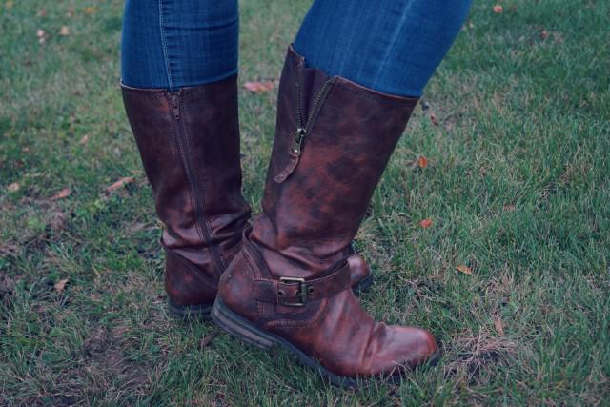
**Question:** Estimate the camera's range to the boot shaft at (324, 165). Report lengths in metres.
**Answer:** ~1.009 metres

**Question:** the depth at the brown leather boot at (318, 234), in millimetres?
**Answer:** ~1048 millimetres

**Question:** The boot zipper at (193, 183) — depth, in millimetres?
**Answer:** ~1123 millimetres

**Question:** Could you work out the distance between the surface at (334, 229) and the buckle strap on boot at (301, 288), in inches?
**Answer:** ~3.3 inches

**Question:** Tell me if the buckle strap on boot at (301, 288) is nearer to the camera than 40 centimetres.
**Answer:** no

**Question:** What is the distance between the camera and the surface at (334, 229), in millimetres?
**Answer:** ~1052 millimetres

